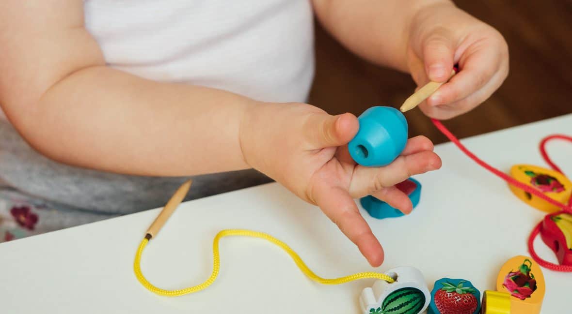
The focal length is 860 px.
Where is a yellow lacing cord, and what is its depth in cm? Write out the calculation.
Pixel: (218, 265)
Edges: (133, 265), (391, 279)
Size in the image = √((391 − 133)² + (279 − 265)²) = 258 px
Real size ≈ 12.9 cm
Distance from the camera = focal length × real size / size in the image = 860 × 12.9 / 258 = 43.0 cm
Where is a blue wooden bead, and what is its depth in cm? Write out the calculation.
Pixel: (379, 137)
Edges: (360, 164), (397, 110)
Size in the image = √((397 − 360)² + (164 − 110)²) = 65 px
Real size ≈ 3.2 cm
Distance from the camera = focal length × real size / size in the image = 860 × 3.2 / 65 = 42.3 cm
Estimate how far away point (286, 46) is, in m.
0.595
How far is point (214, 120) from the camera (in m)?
0.475
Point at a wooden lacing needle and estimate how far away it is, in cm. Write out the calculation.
Pixel: (168, 209)
Edges: (147, 239), (191, 180)
Size in the image = √((191 − 147)² + (239 − 180)²) = 74 px
Real size ≈ 4.0 cm
Distance from the camera = focal length × real size / size in the image = 860 × 4.0 / 74 = 46.5 cm
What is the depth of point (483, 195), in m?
0.477
